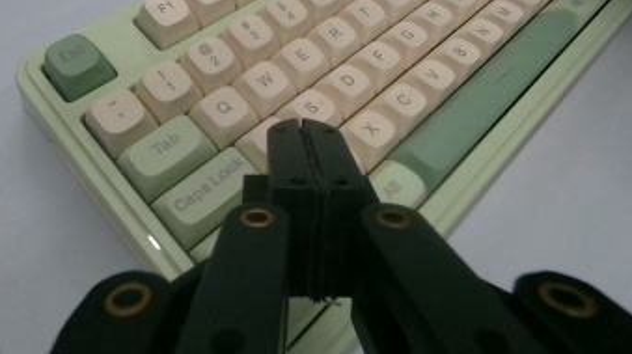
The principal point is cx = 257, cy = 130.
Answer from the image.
In the camera's frame, with x right, y down, z forward, what is the (x, y, z) position of the space bar in cm?
Answer: [8.8, -1.5, 15.3]
